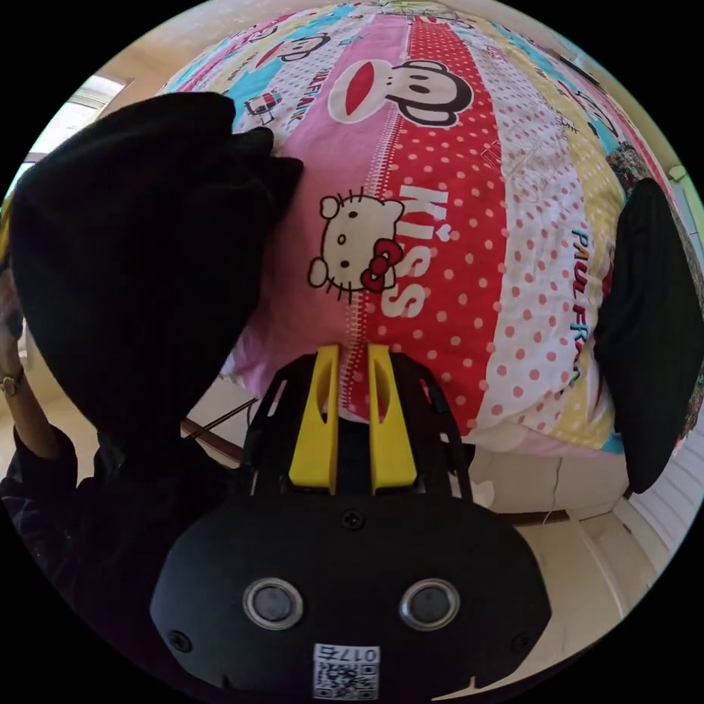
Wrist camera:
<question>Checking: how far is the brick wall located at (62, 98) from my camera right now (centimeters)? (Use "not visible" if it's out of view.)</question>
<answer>not visible</answer>
<question>Estimate how far from the lens the striped cartoon bedsheet located at (459, 210) is. (Unit: centimeters)
(Use "not visible" if it's out of view.)</question>
<answer>13 cm</answer>
